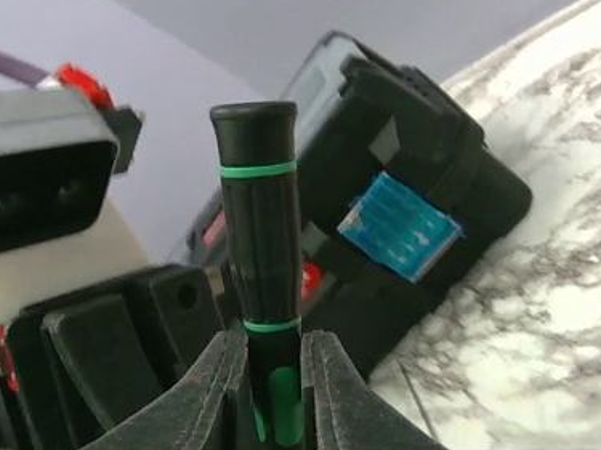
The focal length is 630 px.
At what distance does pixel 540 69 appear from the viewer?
0.671m

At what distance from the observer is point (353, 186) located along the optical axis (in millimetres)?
533

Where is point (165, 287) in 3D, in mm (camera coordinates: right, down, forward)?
(-40, 19, 187)

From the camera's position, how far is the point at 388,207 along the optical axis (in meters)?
0.522

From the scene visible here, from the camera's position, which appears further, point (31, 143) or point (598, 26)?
point (598, 26)

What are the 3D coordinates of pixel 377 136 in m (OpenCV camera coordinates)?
(0.061, -0.070, 0.508)

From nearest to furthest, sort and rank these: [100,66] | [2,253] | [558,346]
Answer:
[2,253] → [558,346] → [100,66]

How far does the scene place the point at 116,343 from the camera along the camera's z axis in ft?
0.563

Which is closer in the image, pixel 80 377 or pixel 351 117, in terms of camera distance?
pixel 80 377

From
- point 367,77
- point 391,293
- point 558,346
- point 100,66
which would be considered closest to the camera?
point 558,346

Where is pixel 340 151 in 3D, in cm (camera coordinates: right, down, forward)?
(3.3, -6.0, 52.0)

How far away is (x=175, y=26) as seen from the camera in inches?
36.70

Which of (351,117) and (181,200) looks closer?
(351,117)

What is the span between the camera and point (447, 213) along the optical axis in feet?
1.750

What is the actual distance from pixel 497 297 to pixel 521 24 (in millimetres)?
357

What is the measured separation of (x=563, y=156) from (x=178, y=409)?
0.545 m

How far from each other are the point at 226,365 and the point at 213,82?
0.876 meters

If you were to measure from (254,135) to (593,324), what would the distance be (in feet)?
1.298

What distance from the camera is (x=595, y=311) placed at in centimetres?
45.4

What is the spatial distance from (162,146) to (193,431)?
2.724 ft

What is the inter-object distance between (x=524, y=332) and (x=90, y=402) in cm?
41.4

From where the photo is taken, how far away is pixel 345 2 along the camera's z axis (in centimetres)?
79.4

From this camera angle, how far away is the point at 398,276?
0.550m
